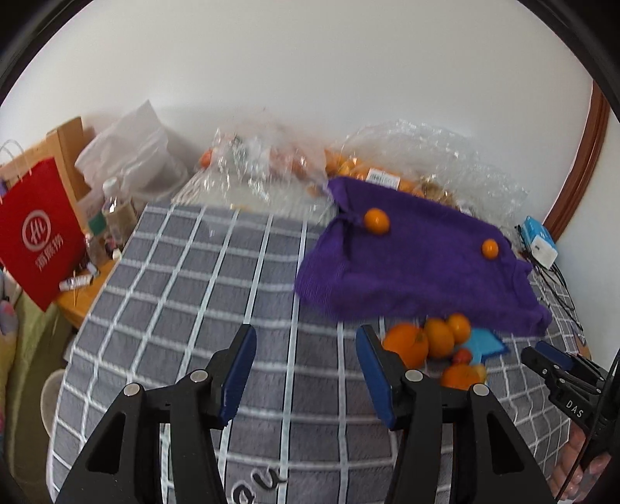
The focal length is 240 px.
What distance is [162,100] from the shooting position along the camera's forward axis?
1.202ft

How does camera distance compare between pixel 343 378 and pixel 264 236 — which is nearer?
pixel 343 378

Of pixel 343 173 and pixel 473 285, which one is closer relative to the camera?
pixel 473 285

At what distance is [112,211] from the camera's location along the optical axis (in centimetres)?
27.8

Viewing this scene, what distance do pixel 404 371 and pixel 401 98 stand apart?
1.576ft

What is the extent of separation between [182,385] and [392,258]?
0.259 m

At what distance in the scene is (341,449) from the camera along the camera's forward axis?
0.133m

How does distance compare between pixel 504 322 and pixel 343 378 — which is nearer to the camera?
pixel 343 378

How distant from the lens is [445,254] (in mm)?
300

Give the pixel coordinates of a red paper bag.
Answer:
(35, 233)

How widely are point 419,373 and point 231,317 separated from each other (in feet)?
0.531

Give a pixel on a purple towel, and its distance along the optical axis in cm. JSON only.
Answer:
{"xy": [411, 268], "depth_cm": 26.9}

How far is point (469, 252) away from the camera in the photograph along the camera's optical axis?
31.8 cm

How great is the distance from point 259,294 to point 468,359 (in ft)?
0.702

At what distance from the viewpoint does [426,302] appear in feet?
0.668

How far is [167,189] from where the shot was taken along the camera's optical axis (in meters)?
0.415

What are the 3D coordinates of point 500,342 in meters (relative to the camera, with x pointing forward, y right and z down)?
(0.213, 0.244, 0.092)

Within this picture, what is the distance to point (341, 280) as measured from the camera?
19.0cm

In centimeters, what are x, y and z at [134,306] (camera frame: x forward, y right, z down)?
(18.0, -16.1, 3.5)
